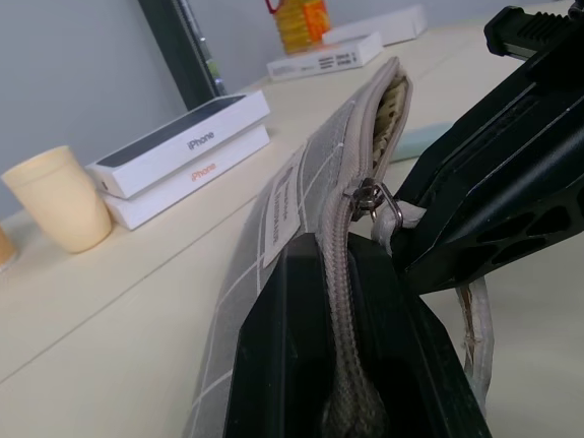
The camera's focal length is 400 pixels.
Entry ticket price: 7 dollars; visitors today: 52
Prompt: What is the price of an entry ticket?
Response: 7 dollars

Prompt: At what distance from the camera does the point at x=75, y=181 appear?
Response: I'd estimate 0.349 m.

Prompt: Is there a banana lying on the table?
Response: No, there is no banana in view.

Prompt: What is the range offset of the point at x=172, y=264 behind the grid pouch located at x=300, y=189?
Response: Around 0.153 m, I think.

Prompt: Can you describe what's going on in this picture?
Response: Black gripper fingers are close to the zipper end of a grey fabric pouch with pale lines on it. Behind it, on a light-coloured table, are white iPhone boxes, a cream cup-like container and an orange-yellow item near a grey wall.

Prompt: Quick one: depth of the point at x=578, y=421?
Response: The camera is 0.118 m from the point at x=578, y=421.

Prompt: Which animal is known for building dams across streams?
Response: The beaver

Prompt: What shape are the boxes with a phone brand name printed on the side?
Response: They are flat and rectangular.

